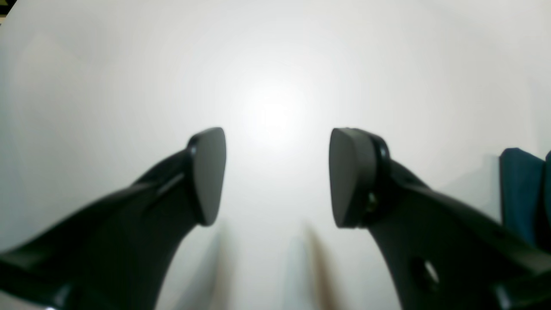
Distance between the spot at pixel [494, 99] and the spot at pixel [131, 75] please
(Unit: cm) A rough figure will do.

They're about 32 cm apart.

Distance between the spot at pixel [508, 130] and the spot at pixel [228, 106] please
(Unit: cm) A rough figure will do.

They're about 24 cm apart.

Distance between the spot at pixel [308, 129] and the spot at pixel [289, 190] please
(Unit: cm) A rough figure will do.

They're about 5 cm apart.

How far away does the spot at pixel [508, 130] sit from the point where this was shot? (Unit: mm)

Its depth is about 195 mm.

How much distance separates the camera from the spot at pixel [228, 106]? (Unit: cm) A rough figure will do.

19 cm or so.

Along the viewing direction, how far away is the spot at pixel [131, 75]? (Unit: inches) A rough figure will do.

Looks like 8 in.

